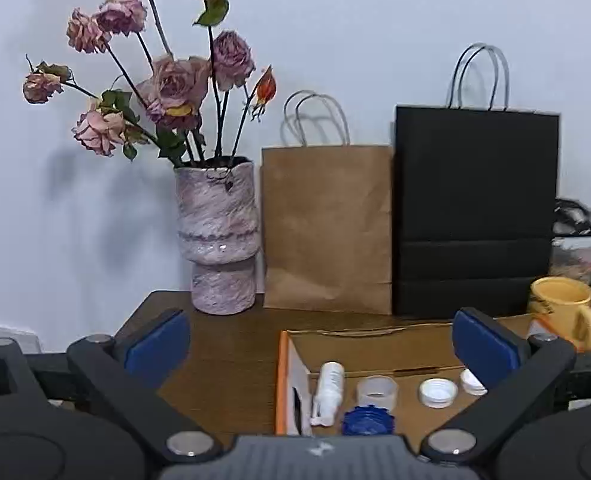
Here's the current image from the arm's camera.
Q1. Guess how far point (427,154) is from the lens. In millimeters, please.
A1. 622 millimeters

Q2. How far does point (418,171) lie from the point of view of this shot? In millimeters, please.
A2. 630 millimeters

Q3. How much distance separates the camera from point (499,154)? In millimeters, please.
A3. 606 millimeters

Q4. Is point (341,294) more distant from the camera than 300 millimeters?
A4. yes

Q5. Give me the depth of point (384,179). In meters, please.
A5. 0.679 meters

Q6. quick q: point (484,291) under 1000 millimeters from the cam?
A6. yes

